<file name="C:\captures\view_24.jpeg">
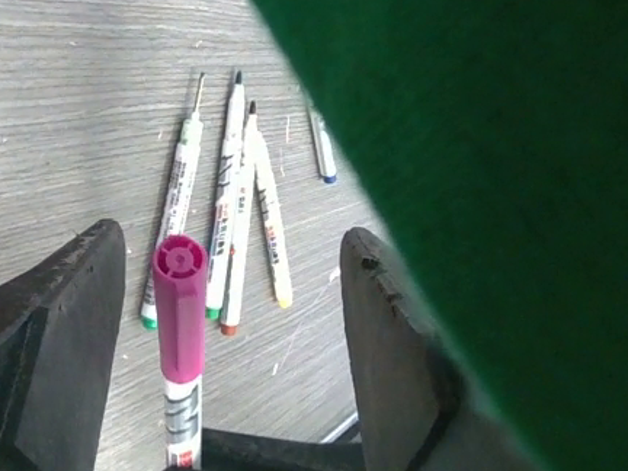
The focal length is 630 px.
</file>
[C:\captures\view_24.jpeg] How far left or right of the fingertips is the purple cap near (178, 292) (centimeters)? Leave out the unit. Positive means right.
-1.1

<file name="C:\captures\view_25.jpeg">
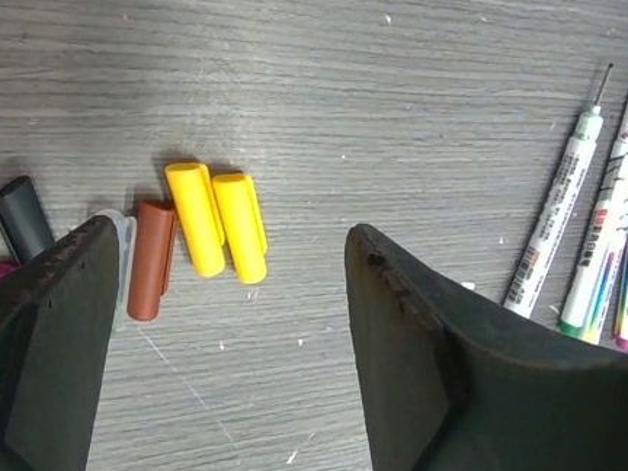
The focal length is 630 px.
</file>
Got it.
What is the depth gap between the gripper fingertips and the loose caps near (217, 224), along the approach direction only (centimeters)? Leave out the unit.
4.0

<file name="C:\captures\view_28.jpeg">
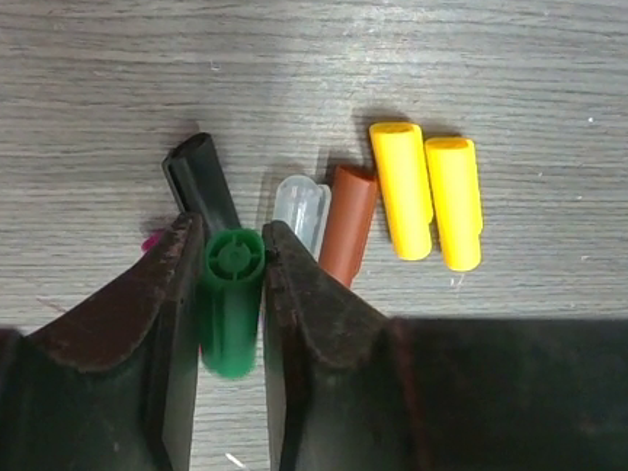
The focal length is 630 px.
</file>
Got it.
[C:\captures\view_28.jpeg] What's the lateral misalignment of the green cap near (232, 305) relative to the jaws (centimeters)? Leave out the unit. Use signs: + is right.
0.1

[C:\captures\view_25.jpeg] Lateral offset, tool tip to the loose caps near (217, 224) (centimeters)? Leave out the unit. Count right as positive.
-0.5

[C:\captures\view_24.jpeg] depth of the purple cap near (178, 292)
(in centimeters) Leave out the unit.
13.8

